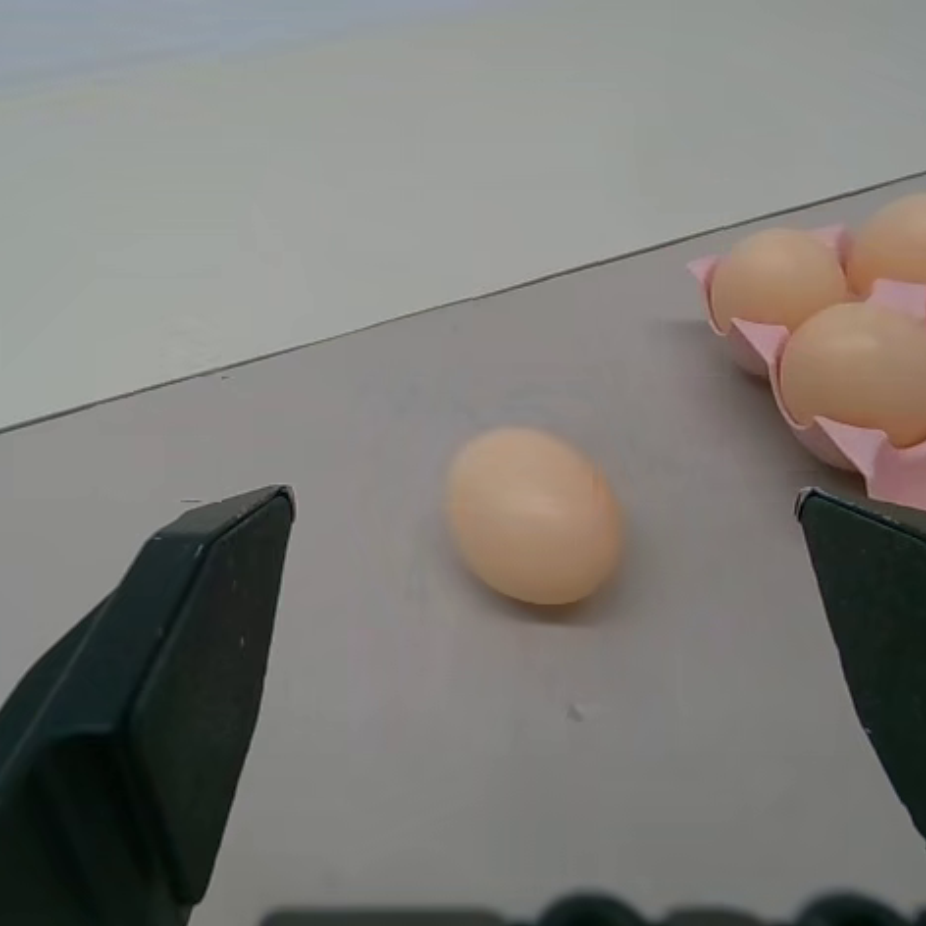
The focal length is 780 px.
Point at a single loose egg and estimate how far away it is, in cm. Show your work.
Position in the image: (534, 513)
Endpoints: (533, 428), (533, 603)
Apparent size = 603 − 428 = 175 px
Physical size ≈ 4.2 cm
Distance from the camera = focal length × physical size / apparent size = 780 × 4.2 / 175 = 18.7 cm
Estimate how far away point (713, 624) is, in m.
0.182
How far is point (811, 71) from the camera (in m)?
0.444
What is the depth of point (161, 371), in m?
0.271
